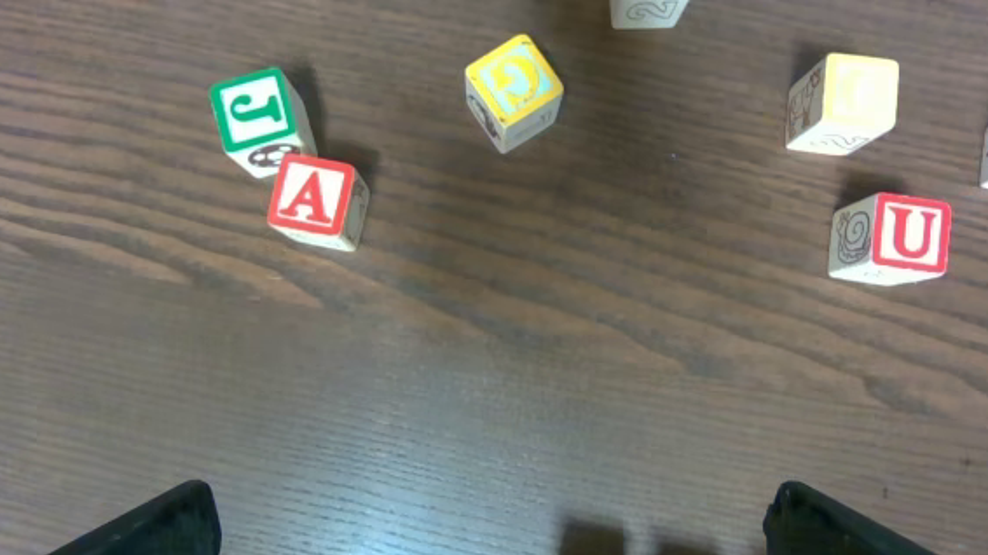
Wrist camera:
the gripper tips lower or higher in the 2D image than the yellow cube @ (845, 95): lower
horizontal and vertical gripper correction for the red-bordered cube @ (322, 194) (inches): left 2.6, up 0.7
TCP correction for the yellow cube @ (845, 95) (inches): right 5.7, up 2.1
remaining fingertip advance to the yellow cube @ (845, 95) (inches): 6.8
